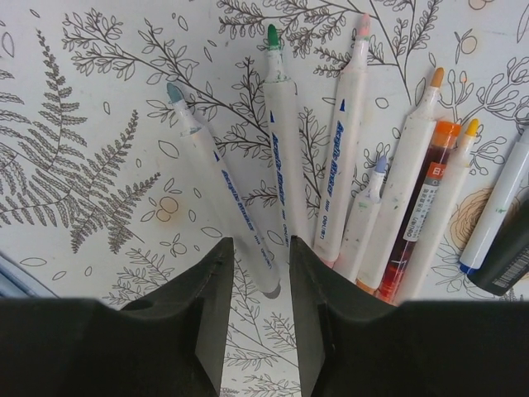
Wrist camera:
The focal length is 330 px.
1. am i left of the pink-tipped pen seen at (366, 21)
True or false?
True
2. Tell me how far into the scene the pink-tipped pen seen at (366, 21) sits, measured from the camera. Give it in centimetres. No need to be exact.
12
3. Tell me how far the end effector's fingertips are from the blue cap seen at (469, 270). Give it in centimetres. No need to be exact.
12
